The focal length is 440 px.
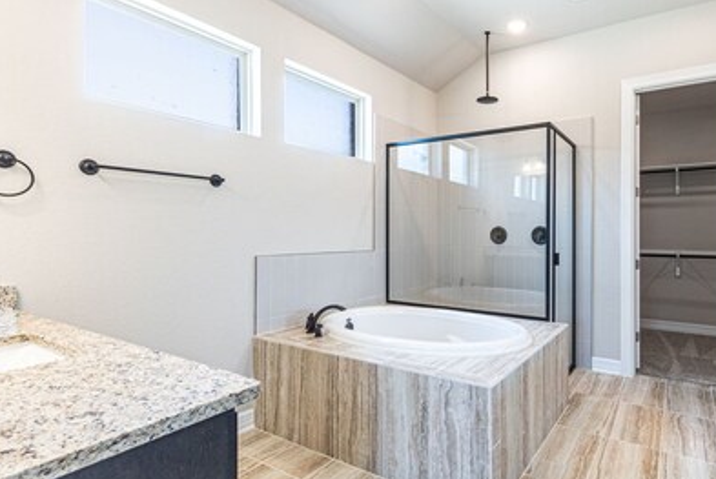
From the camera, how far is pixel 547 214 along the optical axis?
2892mm

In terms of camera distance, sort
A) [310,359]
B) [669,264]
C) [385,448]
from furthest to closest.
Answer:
[669,264], [310,359], [385,448]

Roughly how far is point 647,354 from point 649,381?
79 centimetres

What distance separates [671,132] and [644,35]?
73.2 inches

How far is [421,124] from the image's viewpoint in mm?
3898

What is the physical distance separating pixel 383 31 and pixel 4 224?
7.91ft

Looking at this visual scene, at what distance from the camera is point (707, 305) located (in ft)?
13.1

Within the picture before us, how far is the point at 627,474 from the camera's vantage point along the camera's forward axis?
1796 millimetres

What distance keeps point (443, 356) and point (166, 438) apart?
1456mm

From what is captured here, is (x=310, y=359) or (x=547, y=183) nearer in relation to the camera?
(x=310, y=359)

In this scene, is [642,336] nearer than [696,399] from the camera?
No

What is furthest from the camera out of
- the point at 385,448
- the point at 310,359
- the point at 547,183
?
the point at 547,183

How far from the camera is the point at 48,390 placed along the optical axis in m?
0.97

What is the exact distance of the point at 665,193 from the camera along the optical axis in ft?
14.0

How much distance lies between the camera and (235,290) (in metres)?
2.61

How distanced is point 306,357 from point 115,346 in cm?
120

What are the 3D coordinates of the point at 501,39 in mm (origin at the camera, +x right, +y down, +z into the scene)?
(1194, -1622, 3392)

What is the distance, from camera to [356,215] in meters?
3.32

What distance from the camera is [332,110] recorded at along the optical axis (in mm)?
3303

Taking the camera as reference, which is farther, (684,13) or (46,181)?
(684,13)

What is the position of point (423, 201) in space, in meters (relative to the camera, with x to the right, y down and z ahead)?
(0.57, -0.31, 3.51)

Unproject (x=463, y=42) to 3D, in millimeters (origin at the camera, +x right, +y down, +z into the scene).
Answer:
(899, -1606, 3488)

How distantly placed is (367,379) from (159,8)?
6.70 feet
